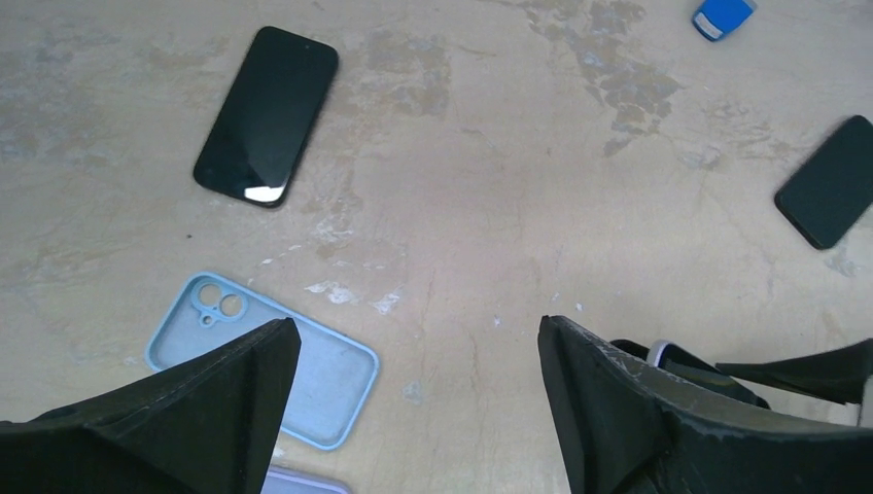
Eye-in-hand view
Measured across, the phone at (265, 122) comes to 7.1 centimetres.
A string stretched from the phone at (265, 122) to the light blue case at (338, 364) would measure 19.6 centimetres.
